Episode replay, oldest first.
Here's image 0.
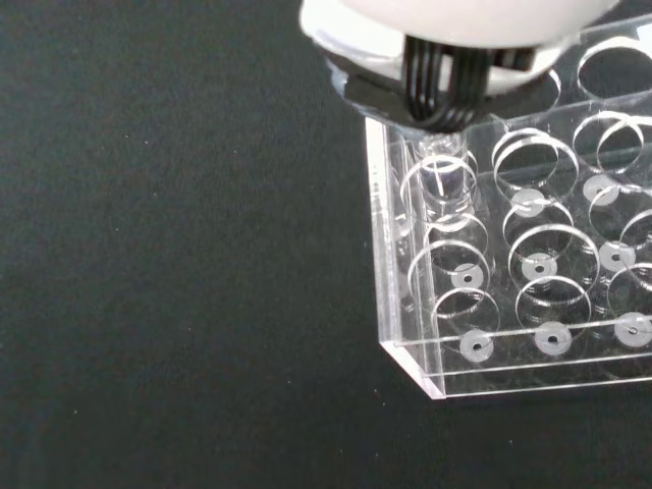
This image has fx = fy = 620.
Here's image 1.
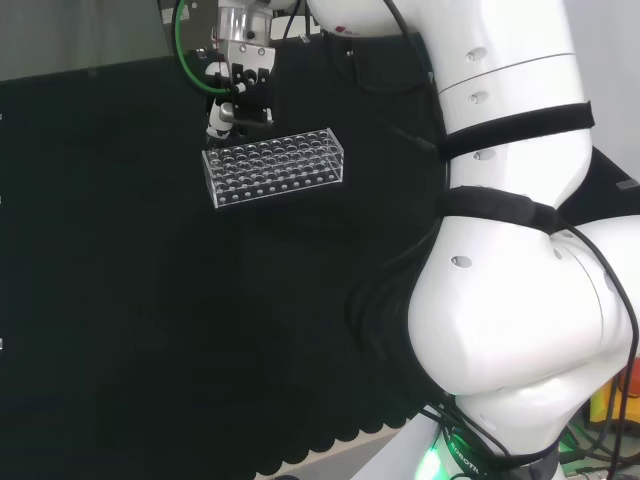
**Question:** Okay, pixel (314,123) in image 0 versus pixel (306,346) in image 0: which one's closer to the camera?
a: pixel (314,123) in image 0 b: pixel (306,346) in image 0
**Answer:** b

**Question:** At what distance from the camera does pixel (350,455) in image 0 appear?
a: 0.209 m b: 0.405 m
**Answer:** a

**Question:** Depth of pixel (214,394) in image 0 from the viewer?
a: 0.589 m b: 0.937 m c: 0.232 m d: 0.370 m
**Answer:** c

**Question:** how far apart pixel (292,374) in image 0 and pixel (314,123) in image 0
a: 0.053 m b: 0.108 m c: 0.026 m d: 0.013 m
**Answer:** b

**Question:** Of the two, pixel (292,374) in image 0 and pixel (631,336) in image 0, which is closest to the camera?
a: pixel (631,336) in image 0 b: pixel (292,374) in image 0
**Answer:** a

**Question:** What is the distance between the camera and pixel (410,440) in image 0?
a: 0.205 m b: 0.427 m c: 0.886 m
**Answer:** a

